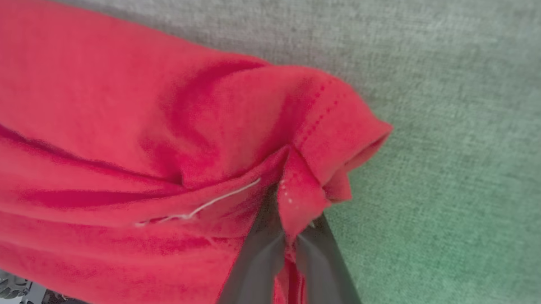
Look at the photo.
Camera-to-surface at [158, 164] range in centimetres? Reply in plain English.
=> I'd estimate 8.8 centimetres.
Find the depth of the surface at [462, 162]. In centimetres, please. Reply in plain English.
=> About 7.1 centimetres.
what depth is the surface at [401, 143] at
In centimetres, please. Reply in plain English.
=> Roughly 7.3 centimetres from the viewpoint.
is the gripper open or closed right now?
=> Closed
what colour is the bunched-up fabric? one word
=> Red
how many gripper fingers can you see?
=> Two fingers
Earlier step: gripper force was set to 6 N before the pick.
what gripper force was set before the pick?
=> The gripper force was set to 6 N.
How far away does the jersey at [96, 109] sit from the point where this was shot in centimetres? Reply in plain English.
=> It's roughly 8.3 centimetres from the lens.
